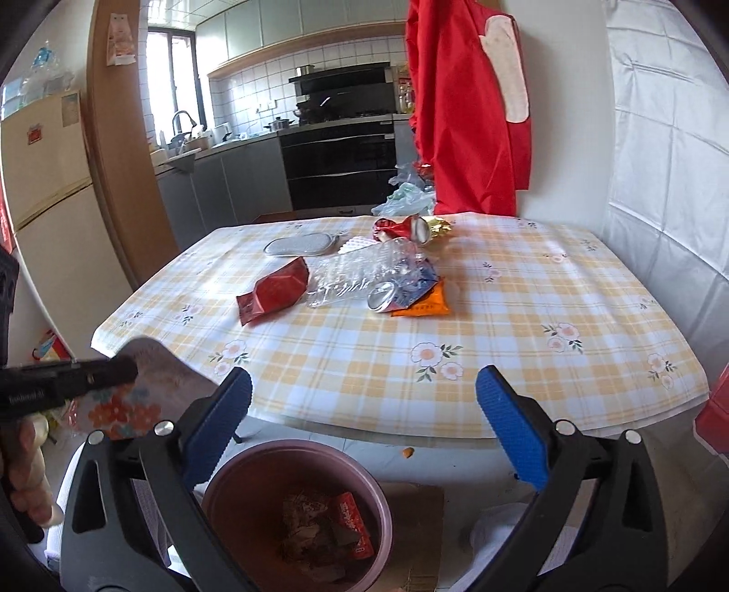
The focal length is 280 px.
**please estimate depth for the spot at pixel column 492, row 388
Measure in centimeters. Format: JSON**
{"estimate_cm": 9.5}

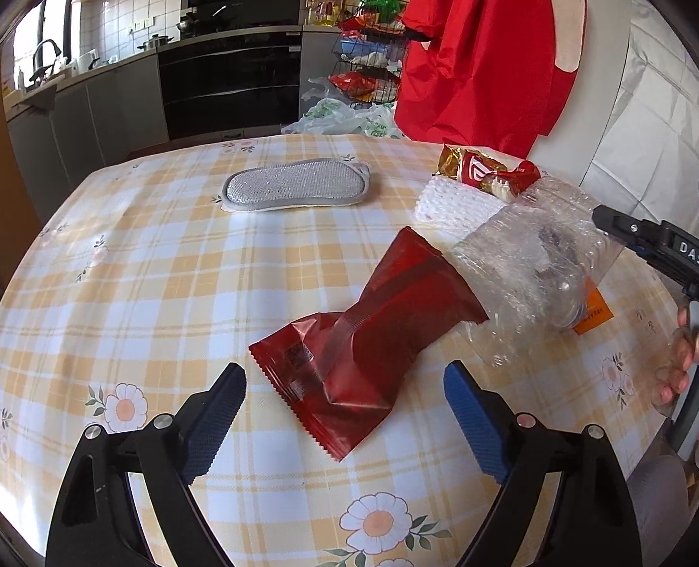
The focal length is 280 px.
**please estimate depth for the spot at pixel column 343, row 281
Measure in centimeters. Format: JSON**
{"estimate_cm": 21.6}

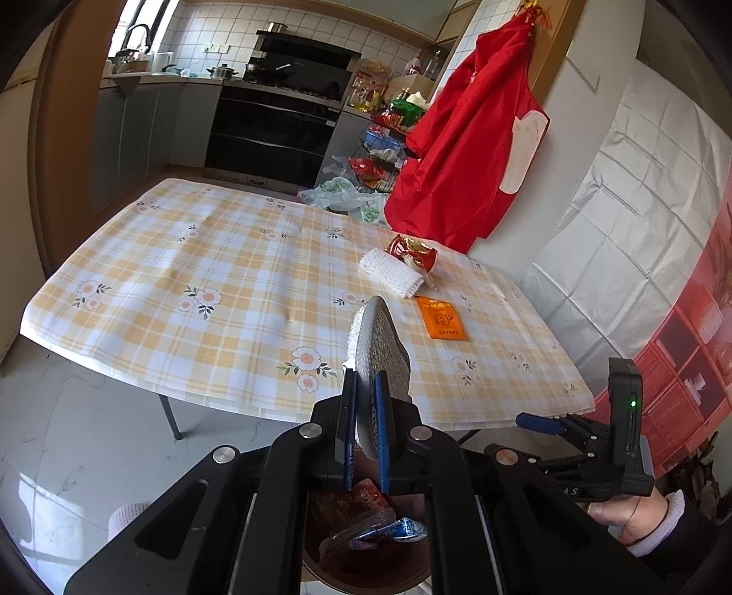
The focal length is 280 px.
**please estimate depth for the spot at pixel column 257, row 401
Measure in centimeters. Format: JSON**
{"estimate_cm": 28.3}

